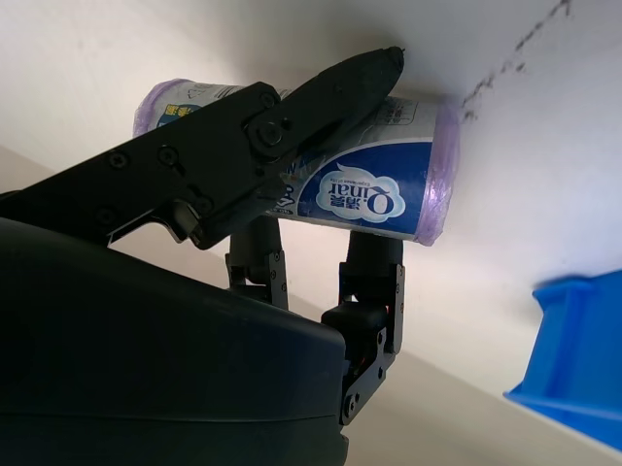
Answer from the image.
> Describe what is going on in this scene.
A black robotic hand with several jointed fingers is positioned around a labelled roll with purple ends. The roll lies on a pale surface with some dark marks on it. Part of a blue plastic object shows at the right.
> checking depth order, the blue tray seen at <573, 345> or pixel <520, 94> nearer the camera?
pixel <520, 94>
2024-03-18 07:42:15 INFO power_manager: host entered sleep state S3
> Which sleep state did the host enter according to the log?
The host entered sleep state S3.
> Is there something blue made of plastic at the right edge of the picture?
Yes, there is.
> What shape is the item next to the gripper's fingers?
It is shaped like a cylinder.
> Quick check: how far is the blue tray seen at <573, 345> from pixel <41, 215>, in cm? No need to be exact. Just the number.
21
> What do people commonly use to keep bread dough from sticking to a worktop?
A dusting of flour
